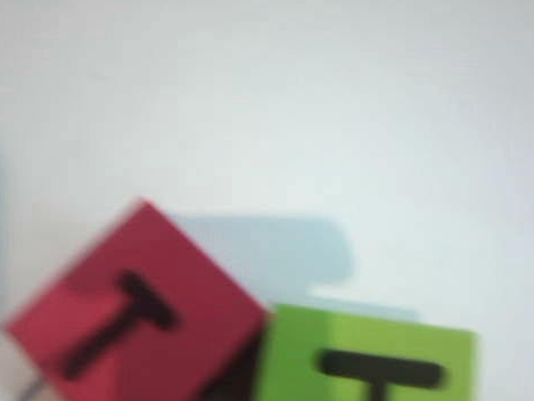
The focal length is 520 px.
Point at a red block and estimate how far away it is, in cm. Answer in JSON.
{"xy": [144, 320], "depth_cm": 13.5}
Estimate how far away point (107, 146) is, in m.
0.207
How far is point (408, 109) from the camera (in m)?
0.202
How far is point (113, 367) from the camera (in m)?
0.131
